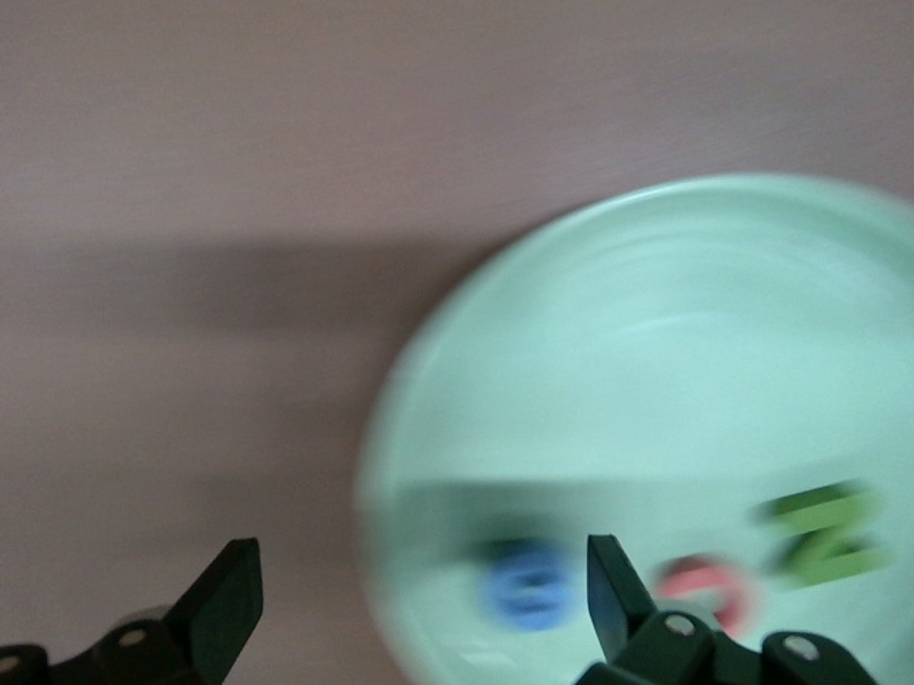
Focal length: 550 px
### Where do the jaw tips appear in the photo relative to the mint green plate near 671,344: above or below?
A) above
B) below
B

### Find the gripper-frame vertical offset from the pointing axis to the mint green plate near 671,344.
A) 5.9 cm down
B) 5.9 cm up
B

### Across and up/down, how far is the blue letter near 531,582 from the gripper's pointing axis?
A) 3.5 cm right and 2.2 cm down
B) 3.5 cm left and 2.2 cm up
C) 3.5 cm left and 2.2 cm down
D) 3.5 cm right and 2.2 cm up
A

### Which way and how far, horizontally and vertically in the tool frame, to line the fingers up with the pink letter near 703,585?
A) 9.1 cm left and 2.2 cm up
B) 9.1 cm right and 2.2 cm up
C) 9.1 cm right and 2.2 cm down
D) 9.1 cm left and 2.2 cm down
C

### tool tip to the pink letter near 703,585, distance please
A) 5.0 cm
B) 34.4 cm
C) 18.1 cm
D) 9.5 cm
D

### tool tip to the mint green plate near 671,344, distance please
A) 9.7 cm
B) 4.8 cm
A

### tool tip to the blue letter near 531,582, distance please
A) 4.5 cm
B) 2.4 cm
A

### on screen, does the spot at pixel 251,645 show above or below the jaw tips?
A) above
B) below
B

